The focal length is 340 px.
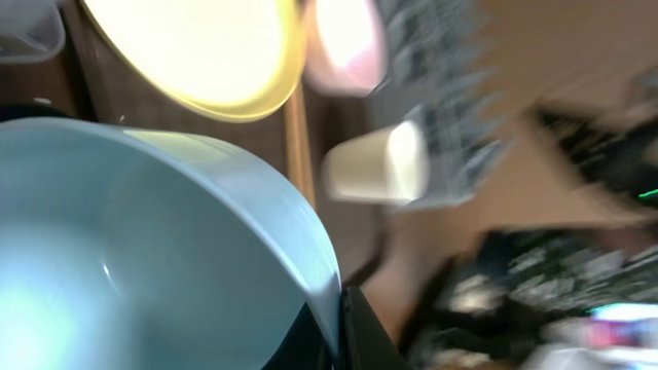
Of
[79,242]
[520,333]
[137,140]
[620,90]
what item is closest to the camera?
[137,140]

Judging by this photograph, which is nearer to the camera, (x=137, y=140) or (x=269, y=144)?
(x=137, y=140)

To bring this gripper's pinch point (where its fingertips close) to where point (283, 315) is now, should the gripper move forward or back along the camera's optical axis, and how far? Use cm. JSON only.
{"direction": "forward", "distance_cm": 2.7}

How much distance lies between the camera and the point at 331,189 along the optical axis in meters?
0.352

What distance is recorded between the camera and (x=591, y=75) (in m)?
0.734

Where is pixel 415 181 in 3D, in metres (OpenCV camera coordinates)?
(0.079, -0.004, 0.315)

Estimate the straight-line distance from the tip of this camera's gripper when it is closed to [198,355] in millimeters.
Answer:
71

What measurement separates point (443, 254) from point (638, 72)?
1.913ft

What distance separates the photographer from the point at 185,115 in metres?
0.230

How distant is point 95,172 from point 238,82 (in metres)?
0.172

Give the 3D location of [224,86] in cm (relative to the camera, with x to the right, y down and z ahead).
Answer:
(-8.1, -7.5, 25.2)

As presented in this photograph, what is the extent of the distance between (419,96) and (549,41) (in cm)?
57.4

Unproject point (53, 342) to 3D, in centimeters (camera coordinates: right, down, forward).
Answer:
(-9.5, 5.4, 11.3)

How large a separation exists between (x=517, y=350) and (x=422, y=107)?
34.2 cm

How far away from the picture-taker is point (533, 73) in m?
0.789

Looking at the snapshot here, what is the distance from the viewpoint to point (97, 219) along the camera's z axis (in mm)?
118

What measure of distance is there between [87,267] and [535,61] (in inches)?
36.69

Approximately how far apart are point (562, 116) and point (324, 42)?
23.2cm

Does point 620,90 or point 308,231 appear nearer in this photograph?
point 308,231

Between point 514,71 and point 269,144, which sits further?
point 514,71

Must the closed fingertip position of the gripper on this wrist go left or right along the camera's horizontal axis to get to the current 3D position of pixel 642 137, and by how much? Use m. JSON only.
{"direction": "right", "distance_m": 0.258}

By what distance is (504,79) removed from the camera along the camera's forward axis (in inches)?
32.28

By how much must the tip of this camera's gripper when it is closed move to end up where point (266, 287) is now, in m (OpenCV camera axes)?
(-0.023, 0.004, 0.028)

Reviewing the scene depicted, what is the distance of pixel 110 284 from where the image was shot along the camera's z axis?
12.6cm

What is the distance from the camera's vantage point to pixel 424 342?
45.9cm

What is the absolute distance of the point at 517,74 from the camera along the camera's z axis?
0.804 metres

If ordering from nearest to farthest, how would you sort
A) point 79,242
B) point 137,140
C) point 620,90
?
point 137,140 → point 79,242 → point 620,90
